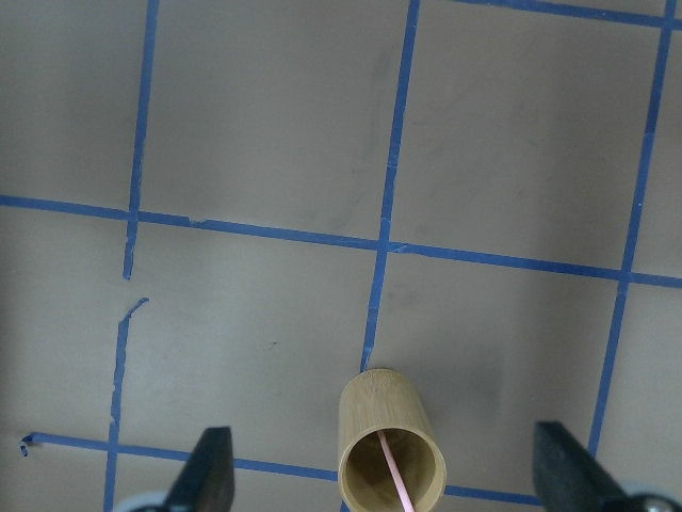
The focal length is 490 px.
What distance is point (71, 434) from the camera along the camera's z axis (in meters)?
0.50

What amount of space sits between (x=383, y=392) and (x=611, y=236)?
26.6 cm

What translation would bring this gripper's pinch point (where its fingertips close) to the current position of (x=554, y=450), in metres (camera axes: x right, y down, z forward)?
(0.045, -0.007, -0.028)

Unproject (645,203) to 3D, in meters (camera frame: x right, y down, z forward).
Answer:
(0.285, -0.048, 0.470)

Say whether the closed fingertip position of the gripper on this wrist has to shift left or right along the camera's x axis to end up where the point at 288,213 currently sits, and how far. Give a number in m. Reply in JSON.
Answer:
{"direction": "left", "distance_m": 0.068}

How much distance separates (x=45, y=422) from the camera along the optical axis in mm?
502

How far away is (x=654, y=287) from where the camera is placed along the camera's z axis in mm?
478

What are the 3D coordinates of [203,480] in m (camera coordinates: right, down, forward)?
(-0.034, 0.053, 0.115)

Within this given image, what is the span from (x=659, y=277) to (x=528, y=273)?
0.13 metres

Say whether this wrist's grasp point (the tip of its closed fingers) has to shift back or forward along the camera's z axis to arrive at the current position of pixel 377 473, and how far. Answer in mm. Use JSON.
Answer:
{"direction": "forward", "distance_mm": 277}

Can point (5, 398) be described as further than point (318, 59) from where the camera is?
Yes

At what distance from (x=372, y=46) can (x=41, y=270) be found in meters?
0.39

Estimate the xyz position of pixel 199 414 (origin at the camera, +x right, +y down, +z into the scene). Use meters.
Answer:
(-0.149, 0.163, 0.498)

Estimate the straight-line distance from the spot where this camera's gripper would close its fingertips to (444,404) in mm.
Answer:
356

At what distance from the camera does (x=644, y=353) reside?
484 millimetres

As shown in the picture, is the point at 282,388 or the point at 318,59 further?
the point at 282,388

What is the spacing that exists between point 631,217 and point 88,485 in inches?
23.92

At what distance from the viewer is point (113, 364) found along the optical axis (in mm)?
495

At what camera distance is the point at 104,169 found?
0.48m

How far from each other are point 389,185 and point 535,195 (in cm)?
14.0

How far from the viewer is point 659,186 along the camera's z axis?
0.47m

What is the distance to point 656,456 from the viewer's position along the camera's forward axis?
494 mm

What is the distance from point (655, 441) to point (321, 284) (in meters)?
0.37

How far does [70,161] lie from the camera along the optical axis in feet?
1.56
